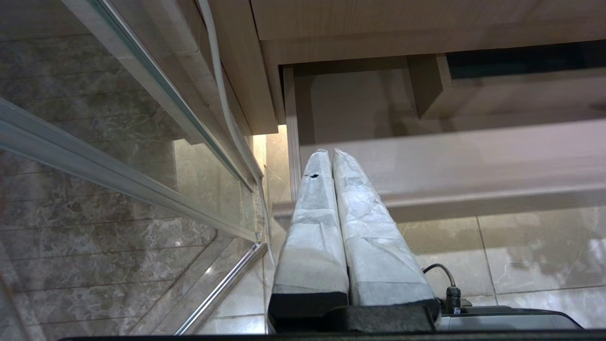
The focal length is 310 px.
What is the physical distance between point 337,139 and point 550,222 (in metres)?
0.687

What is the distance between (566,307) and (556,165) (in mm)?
444

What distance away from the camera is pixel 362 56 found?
1.487 ft

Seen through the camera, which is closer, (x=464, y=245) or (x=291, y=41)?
(x=291, y=41)

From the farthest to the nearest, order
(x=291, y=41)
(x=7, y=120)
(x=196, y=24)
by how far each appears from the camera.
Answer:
(x=291, y=41)
(x=196, y=24)
(x=7, y=120)

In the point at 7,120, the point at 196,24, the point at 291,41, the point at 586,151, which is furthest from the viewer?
the point at 586,151

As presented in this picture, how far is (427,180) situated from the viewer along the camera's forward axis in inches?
23.99

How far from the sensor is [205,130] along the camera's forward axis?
438 mm

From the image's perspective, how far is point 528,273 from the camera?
812mm

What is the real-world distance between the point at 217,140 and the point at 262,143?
354 mm

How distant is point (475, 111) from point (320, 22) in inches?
16.34

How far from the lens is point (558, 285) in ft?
2.631

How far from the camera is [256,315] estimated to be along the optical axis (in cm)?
80.6

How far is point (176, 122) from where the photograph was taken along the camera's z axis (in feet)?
1.122

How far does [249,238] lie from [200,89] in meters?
0.403

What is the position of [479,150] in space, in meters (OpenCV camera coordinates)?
(0.361, -0.053, 0.624)

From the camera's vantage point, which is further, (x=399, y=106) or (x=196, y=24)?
(x=399, y=106)

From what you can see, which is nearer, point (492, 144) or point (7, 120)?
point (7, 120)

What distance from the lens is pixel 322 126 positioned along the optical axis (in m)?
0.639

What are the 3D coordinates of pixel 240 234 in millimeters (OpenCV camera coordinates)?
(-120, 111, 590)

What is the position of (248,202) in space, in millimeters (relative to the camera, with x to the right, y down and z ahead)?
(-136, 64, 762)

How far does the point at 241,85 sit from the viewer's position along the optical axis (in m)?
0.499

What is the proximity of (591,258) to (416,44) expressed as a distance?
0.828 meters
